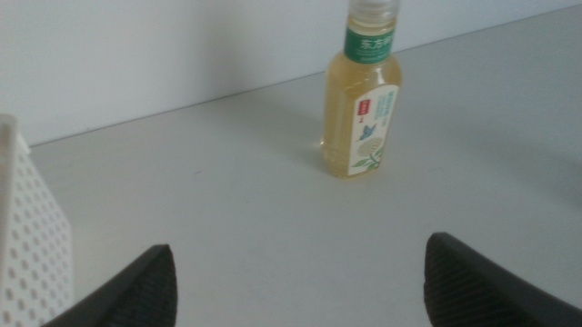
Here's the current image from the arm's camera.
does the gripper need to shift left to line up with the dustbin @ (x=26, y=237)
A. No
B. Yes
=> B
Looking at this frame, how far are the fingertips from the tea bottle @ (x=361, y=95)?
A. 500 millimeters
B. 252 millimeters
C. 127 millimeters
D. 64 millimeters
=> B
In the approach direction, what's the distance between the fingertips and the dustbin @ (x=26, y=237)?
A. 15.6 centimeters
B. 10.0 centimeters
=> A
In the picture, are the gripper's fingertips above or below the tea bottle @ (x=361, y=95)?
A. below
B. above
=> A
